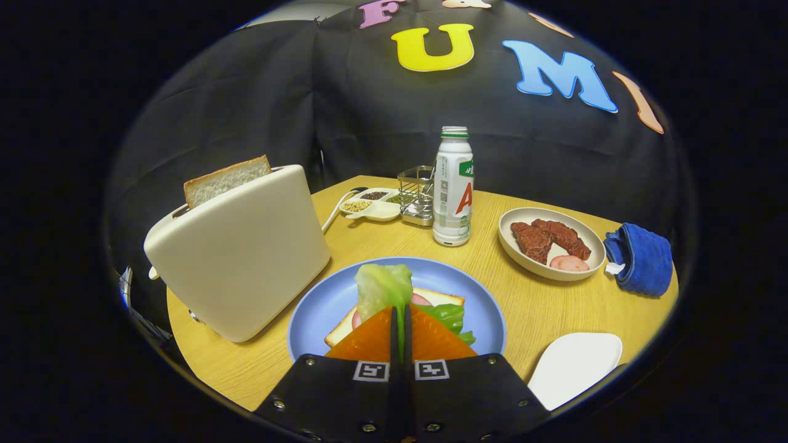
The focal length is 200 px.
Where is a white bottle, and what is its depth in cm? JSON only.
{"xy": [454, 187], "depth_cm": 26.7}
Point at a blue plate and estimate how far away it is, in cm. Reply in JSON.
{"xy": [320, 301], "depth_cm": 20.7}
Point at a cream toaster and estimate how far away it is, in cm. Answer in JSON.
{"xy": [246, 246], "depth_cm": 15.6}
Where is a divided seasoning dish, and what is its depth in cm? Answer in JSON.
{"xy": [373, 205], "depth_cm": 44.7}
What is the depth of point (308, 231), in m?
0.237
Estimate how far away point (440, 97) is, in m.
0.477
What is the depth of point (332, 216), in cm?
42.3
